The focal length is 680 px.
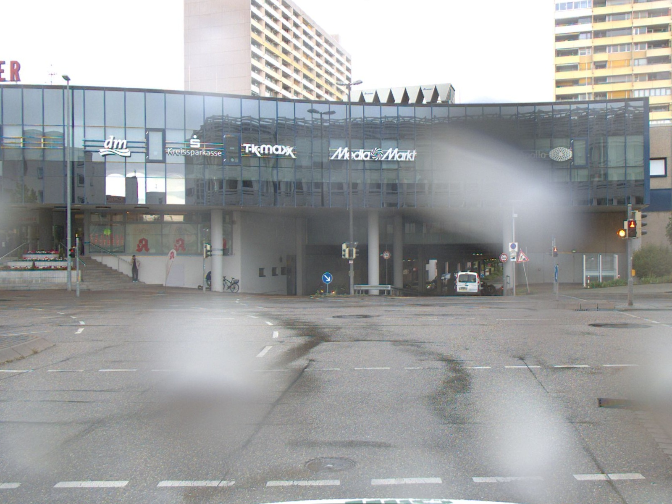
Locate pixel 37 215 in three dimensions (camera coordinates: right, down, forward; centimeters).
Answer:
(-2078, -242, 4817)

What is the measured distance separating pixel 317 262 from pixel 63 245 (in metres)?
23.8

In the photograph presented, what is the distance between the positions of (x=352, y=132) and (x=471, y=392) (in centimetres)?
4016

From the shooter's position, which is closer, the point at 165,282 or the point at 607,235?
the point at 165,282

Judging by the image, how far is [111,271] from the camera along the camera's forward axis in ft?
154

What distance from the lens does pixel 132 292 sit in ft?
141

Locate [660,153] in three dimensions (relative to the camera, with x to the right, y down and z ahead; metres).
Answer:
(25.14, -7.27, 51.46)

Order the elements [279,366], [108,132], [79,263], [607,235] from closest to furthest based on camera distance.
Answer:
1. [279,366]
2. [79,263]
3. [108,132]
4. [607,235]

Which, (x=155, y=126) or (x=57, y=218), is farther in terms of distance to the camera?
(x=57, y=218)

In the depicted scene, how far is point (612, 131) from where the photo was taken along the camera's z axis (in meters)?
45.8

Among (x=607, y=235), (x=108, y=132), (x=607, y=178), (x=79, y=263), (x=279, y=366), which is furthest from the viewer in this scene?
(x=607, y=235)

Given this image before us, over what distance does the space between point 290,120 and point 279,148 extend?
2047 millimetres

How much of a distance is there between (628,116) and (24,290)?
40.5 metres

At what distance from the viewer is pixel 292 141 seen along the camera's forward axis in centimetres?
4649

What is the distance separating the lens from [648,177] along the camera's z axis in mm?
45077

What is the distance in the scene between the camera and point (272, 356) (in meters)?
11.0

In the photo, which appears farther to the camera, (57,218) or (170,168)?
(57,218)

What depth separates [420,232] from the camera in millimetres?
57634

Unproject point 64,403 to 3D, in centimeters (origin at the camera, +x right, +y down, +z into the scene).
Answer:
(-285, 152, 725)

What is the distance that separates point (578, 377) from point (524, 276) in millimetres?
48040

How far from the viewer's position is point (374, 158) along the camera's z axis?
46701 millimetres

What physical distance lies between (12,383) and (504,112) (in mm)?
43107

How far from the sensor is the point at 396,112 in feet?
154
